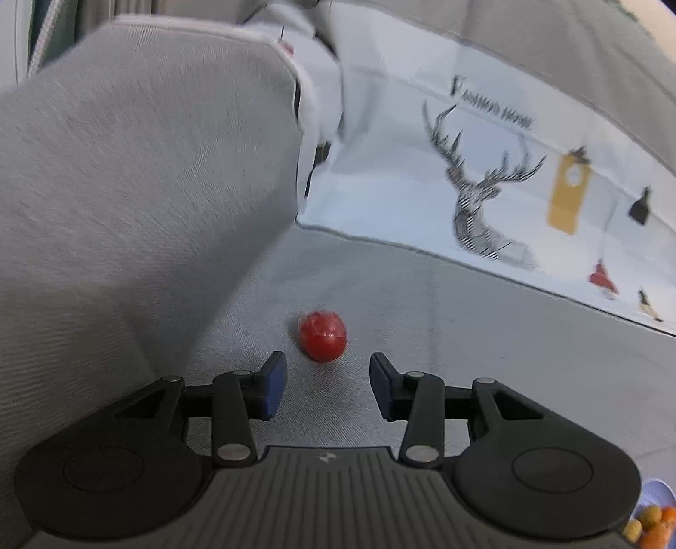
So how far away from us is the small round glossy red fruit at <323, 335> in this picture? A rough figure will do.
I'd estimate 20cm.
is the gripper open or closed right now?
It's open, with a gap between the two fingers.
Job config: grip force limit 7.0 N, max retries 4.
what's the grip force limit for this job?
7.0 N
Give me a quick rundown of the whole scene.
A black two-finger gripper is over a grey fabric surface that looks like a sofa seat, with a small round red item ahead of it. A raised grey fabric side is on the left, and a white cloth printed with a deer and hanging lamps is at the back. Part of a dish holding small orange and yellowish items shows at the lower right.
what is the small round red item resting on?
It's resting on the grey fabric surface.
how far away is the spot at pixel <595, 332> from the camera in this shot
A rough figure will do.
Somewhere near 29cm.
